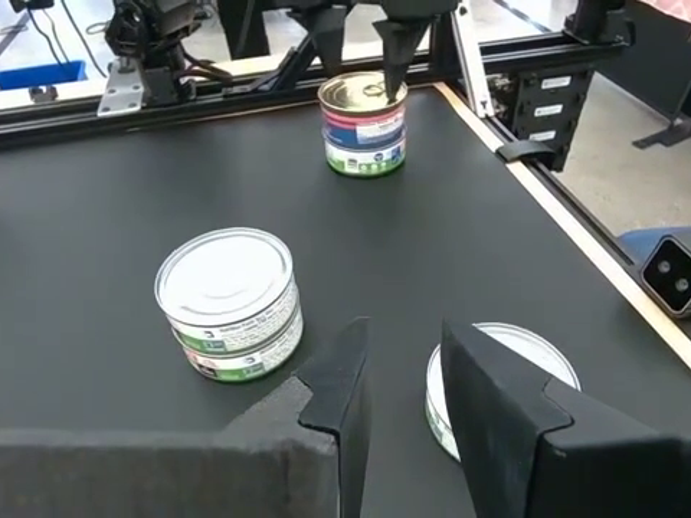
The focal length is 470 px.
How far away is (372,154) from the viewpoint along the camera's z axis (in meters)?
0.455

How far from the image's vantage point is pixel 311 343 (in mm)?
331

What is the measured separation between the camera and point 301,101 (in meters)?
0.605

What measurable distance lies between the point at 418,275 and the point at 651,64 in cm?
247.2

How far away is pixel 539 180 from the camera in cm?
45.8

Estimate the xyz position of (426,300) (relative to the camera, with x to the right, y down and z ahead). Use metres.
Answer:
(0.062, 0.031, 0.353)

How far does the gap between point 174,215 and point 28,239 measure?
0.132 m

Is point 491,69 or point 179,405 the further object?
point 491,69

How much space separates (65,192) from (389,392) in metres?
0.398

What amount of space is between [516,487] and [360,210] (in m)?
0.380

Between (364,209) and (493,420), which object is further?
(364,209)

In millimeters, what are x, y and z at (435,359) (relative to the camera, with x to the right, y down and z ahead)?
(53, 59, 273)

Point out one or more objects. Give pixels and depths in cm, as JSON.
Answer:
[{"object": "silvery pull-tab tin", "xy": [364, 123], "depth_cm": 43.5}]

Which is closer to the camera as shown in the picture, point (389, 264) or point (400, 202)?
point (389, 264)

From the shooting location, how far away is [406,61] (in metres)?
0.417

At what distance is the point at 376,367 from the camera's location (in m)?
0.312

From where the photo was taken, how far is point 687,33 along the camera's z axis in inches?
76.89

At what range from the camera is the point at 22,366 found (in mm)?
332
